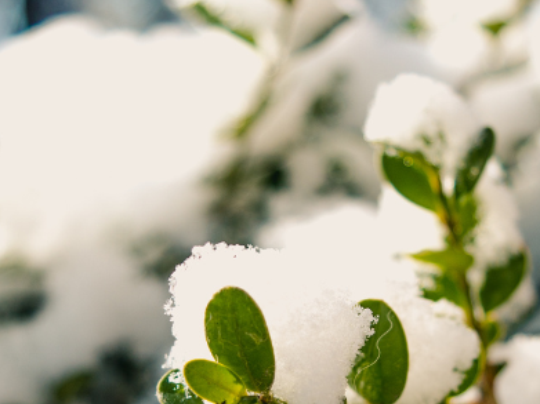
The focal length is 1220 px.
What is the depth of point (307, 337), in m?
0.21
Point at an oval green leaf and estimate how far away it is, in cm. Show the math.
Pixel: (239, 339)
Opposite edges: (220, 291), (263, 393)
Apparent size = sqrt((263 - 220)^2 + (393 - 291)^2) = 111 px
True size ≈ 1.9 cm
Depth = focal length * true size / apparent size = 1220 * 1.9 / 111 = 20.9 cm
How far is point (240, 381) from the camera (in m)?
0.21
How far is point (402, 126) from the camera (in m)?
0.25
